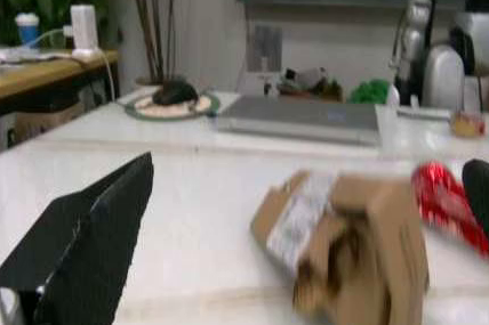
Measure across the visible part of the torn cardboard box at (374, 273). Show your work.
Real span ≈ 11.5 cm
Endpoints: (283, 265), (428, 278)
Span in the image = √((428 − 283)² + (278 − 265)²) = 146 px
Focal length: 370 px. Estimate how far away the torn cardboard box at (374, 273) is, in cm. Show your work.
Distance from the camera = focal length × real span / span in the image = 370 × 11.5 / 146 = 29.1 cm
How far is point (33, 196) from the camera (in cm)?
49.3
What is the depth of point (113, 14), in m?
2.779
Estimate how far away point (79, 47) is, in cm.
160.0
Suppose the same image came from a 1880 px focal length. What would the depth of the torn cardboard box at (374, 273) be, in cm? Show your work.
Distance from the camera = focal length × real span / span in the image = 1880 × 11.5 / 146 = 148.1 cm
